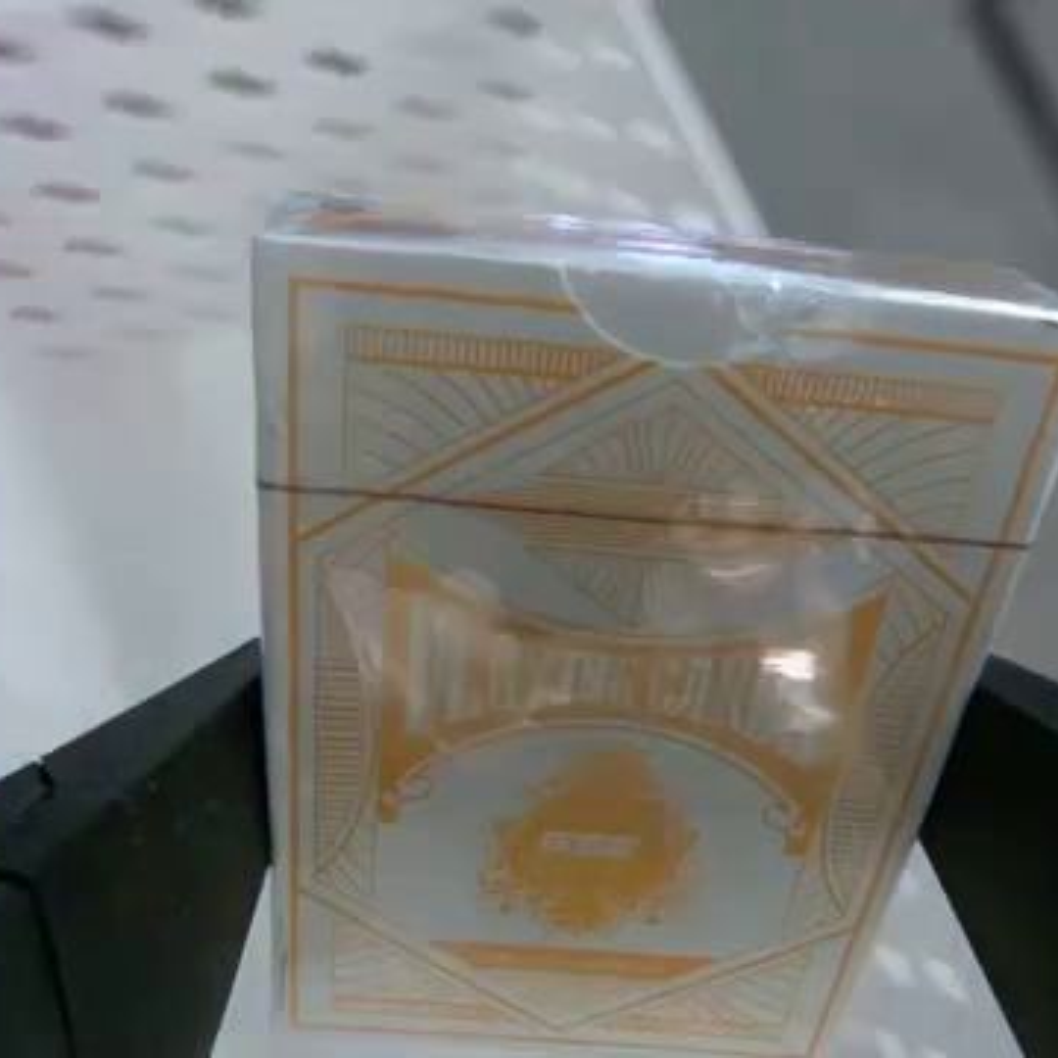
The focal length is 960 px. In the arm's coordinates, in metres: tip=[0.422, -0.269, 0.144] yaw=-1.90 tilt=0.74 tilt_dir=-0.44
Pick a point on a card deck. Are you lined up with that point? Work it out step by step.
Card deck: pixel (656, 615)
Spot straight below the gripper: (610, 688)
Offset right in the picture ≈ 0.000 m
Offset up in the picture ≈ 0.002 m
Picture right, in the arm's axes = (cos(yaw), sin(yaw)) = (cos(-1.90), sin(-1.90)) = (-0.323, -0.946)
Picture up, in the arm's axes = (-sin(yaw), cos(yaw)) = (0.946, -0.323)
Move = offset right × picture right + offset up × picture up = 0.000 × (-0.323, -0.946) + 0.002 × (0.946, -0.323) = (0.002, -0.001) m
New position = tip + move = (0.422, -0.269) + (0.002, -0.001) = (0.424, -0.270) m
Distance to move = √(0.002² + (-0.001)²) = 0.002 m
Lined up (within 0.02 m)? 0.002 < 0.02, so yes
